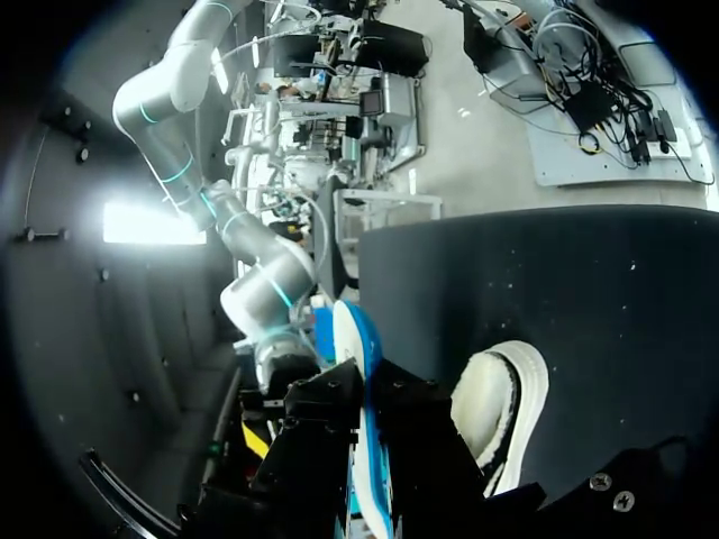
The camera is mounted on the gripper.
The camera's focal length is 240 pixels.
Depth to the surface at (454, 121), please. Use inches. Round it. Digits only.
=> 46
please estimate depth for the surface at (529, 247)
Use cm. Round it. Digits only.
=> 18
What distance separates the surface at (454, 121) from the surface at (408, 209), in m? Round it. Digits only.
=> 0.79
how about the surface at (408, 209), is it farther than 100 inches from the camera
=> no
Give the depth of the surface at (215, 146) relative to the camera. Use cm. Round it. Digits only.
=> 357
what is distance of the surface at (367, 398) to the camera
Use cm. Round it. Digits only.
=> 9
